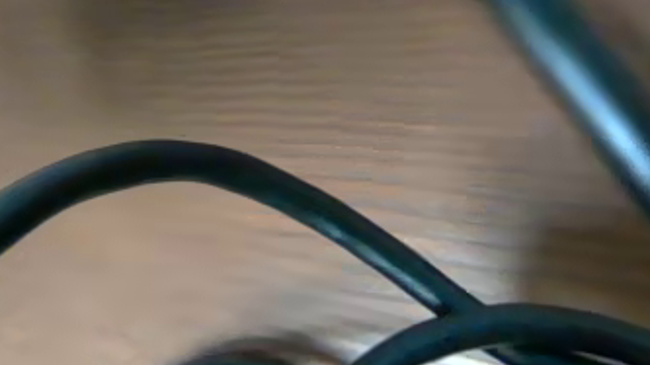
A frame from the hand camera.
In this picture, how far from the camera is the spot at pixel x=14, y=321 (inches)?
The spot at pixel x=14, y=321 sits about 9 in away.
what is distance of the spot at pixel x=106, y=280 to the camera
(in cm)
20 cm from the camera.
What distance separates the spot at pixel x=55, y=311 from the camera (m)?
I'd say 0.21 m.
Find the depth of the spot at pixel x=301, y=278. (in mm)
Maybe 161 mm.
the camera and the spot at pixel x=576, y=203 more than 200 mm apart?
No
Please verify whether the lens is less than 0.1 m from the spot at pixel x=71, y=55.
No
